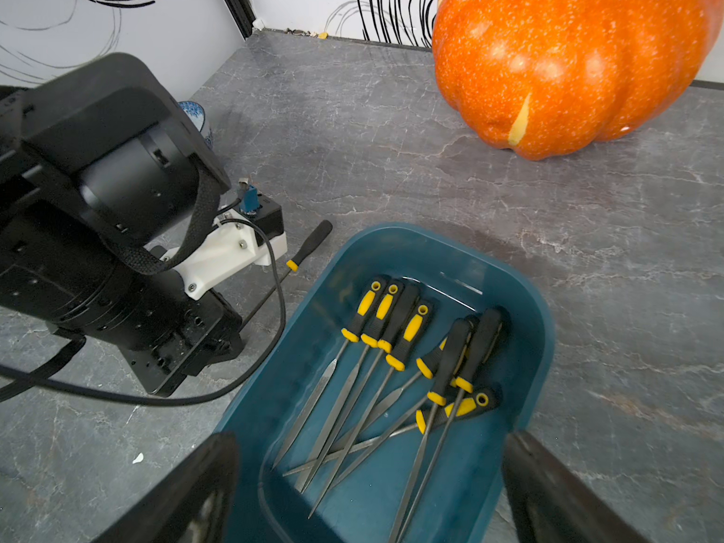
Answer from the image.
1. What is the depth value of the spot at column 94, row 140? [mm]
That's 134 mm.
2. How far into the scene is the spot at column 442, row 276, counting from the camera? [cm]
It's about 27.5 cm away.
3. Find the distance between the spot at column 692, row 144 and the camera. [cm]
About 29.0 cm.
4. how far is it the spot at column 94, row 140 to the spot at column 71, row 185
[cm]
Roughly 2.2 cm.
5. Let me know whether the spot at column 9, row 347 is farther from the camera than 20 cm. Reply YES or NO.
YES
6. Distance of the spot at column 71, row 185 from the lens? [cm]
Its depth is about 13.9 cm.
